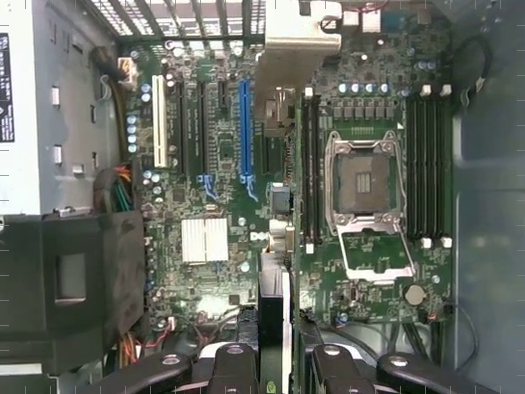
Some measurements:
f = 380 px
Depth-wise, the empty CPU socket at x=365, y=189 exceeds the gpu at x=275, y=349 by 0.250 m.
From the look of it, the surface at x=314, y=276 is 0.379 m from the camera.
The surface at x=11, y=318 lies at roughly 0.225 m from the camera.
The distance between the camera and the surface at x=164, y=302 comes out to 0.374 m.
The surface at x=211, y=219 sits 0.372 m from the camera.
